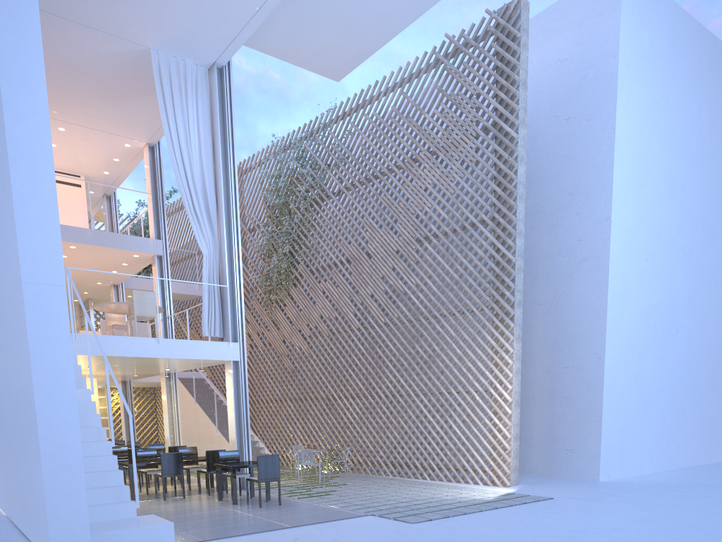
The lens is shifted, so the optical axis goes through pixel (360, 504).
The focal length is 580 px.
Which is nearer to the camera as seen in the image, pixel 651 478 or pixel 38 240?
pixel 38 240

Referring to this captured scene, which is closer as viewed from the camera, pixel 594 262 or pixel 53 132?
pixel 594 262

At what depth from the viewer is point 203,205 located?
524 cm

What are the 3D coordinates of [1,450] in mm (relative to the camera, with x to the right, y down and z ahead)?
(-2653, -397, 4275)

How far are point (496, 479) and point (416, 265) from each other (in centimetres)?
237

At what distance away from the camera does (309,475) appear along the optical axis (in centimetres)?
682

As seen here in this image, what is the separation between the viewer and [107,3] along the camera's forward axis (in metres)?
4.26

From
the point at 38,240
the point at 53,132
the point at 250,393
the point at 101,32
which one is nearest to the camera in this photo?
the point at 38,240

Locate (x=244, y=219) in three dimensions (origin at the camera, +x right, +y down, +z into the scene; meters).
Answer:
(-1.63, -3.97, 8.10)

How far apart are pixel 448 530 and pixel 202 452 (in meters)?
5.78

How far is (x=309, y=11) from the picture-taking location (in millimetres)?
4715

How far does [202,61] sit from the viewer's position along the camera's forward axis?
16.4 ft

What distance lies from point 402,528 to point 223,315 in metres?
3.01

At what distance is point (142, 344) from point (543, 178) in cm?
434

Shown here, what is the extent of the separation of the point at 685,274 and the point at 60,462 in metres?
6.59

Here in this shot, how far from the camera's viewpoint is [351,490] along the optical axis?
217 inches

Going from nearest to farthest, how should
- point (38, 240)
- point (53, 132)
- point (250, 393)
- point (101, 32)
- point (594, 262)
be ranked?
1. point (38, 240)
2. point (101, 32)
3. point (594, 262)
4. point (53, 132)
5. point (250, 393)

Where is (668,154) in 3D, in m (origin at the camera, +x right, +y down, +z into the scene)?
(3.13, -3.56, 5.91)

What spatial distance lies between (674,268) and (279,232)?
15.4 ft

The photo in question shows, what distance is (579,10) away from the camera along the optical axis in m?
5.45

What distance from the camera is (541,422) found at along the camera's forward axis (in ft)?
20.6

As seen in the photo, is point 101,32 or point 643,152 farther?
point 643,152

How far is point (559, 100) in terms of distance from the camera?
5712 mm
